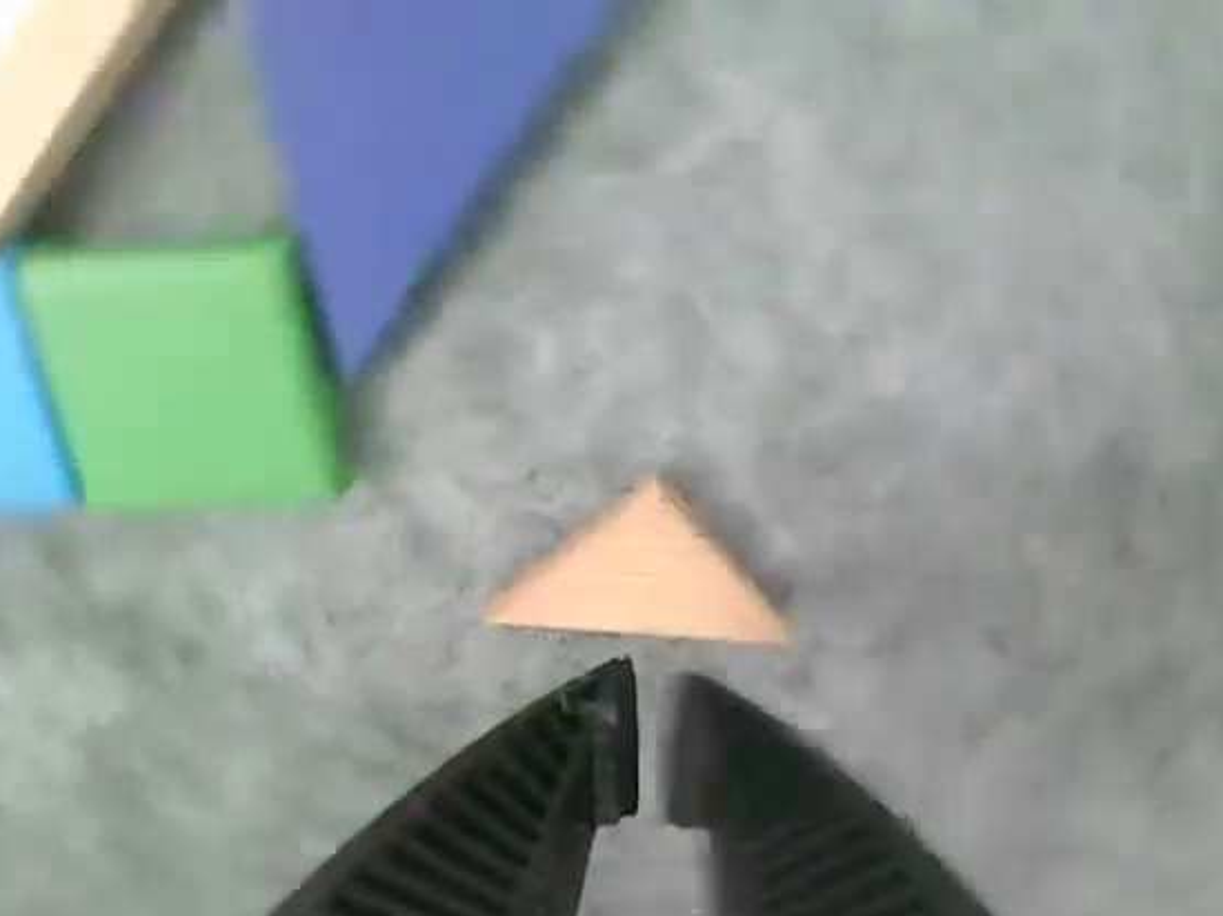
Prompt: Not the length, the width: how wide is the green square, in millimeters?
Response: Something like 36 mm.

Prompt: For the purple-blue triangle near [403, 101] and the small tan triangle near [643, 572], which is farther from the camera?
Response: the small tan triangle

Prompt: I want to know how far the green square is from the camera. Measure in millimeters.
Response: 136 mm or so.

